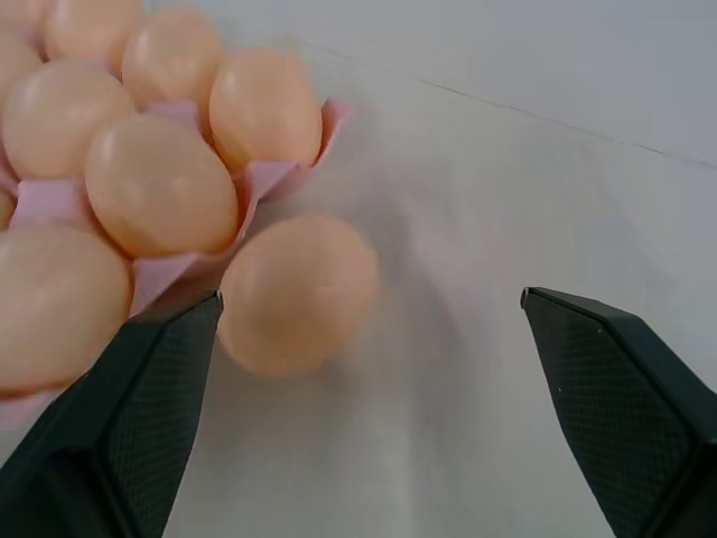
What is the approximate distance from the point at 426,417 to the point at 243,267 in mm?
67

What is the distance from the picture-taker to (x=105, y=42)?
17.8cm

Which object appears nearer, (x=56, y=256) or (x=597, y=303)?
(x=597, y=303)

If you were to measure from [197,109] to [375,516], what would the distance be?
0.15 meters

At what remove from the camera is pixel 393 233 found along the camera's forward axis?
16.7 cm

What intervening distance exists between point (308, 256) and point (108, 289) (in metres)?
0.05

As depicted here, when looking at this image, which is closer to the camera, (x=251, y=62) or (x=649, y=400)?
(x=649, y=400)

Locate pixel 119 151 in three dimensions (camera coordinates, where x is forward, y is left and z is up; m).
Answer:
(0.125, 0.067, 0.034)

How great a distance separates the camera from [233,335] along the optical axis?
116 mm

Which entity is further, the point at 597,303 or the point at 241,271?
the point at 241,271

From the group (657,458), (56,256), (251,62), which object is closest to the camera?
(657,458)

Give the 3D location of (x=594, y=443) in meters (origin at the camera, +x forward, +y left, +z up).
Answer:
(0.074, -0.041, -0.030)

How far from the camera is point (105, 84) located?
0.486ft

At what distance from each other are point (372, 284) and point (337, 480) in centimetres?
5.5

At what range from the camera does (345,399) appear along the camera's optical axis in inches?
5.23

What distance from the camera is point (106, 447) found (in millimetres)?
55

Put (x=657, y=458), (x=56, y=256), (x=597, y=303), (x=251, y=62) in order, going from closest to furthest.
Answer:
1. (x=657, y=458)
2. (x=597, y=303)
3. (x=56, y=256)
4. (x=251, y=62)

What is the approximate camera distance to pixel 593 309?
0.08 meters

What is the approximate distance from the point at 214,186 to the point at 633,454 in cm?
12.2

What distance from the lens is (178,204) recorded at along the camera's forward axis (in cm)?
12.7

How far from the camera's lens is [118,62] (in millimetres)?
182

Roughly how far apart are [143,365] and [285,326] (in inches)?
2.12

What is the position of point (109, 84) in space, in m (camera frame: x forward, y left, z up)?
(0.149, 0.084, 0.063)
